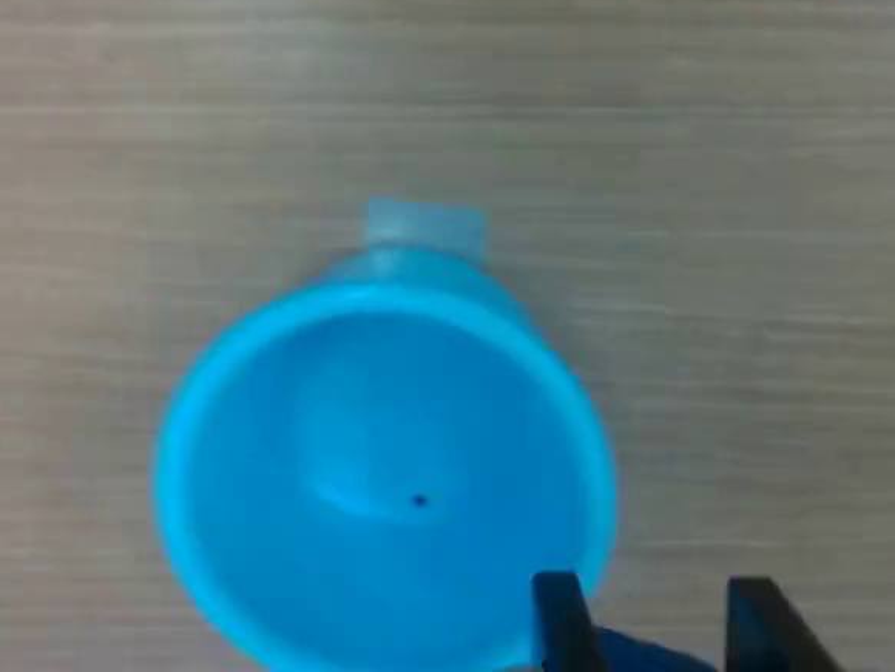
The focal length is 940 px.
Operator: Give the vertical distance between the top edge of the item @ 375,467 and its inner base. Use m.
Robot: 0.069 m
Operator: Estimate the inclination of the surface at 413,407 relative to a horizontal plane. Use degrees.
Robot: 2°
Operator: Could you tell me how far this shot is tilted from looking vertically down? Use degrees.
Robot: 18°
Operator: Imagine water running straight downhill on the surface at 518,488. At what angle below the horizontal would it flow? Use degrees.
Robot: 75°
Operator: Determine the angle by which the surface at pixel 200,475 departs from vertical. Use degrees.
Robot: 17°
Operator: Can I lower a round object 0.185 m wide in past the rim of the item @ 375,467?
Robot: nope
